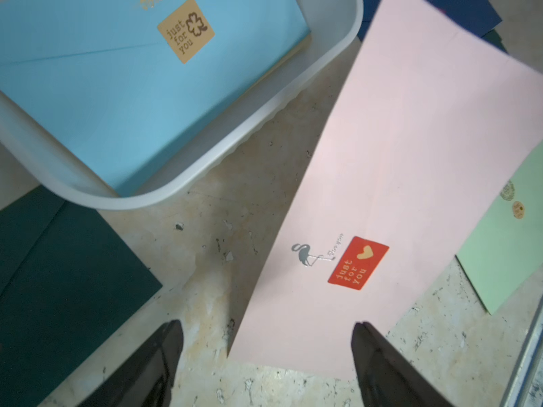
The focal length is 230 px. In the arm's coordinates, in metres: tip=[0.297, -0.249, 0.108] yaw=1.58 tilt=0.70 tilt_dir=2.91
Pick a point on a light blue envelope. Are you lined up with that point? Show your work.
Light blue envelope: pixel (81, 60)
Going straight down, the gripper lands at: (255, 305)
Offset right in the image: about -0.111 m
Offset up in the image: about 0.138 m
Image right, in the arm's axes = (cos(yaw), sin(yaw)) = (cos(1.58), sin(1.58)) = (-0.009, 1.000)
Image up, in the arm's axes = (-sin(yaw), cos(yaw)) = (-1.000, -0.009)
Move = offset right * image right + offset up * image up = -0.111 * (-0.009, 1.000) + 0.138 * (-1.000, -0.009) = (-0.137, -0.112) m
Goal = tip + move = (0.297, -0.249) + (-0.137, -0.112) = (0.160, -0.361) m
Length of the move = sqrt((-0.137)^2 + (-0.112)^2) = 0.177 m
Lined up (within 0.02 m)? 0.177 >= 0.02, so no
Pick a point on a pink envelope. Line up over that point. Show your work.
Pink envelope: pixel (443, 113)
Going straight down, the gripper lands at: (255, 305)
Offset right in the image: about 0.077 m
Offset up in the image: about 0.090 m
Image right, in the arm's axes = (cos(yaw), sin(yaw)) = (cos(1.58), sin(1.58)) = (-0.009, 1.000)
Image up, in the arm's axes = (-sin(yaw), cos(yaw)) = (-1.000, -0.009)
Move = offset right * image right + offset up * image up = 0.077 * (-0.009, 1.000) + 0.090 * (-1.000, -0.009) = (-0.091, 0.076) m
Goal = tip + move = (0.297, -0.249) + (-0.091, 0.076) = (0.206, -0.173) m
Length of the move = sqrt((-0.091)^2 + 0.076^2) = 0.119 m
Lined up already (within 0.02 m)? 0.119 >= 0.02, so no
